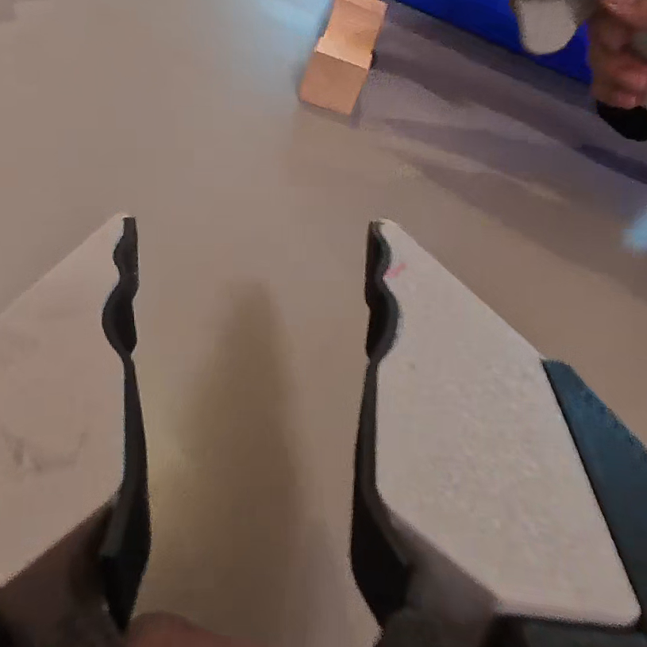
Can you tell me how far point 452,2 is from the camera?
17.74 inches

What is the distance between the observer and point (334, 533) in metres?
0.192

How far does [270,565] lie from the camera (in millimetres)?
179

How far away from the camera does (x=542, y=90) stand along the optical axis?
1.418ft

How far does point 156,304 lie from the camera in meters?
0.221

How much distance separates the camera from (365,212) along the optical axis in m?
0.291

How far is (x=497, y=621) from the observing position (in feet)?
0.219

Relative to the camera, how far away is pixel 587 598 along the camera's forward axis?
68mm

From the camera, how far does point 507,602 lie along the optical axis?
67 millimetres
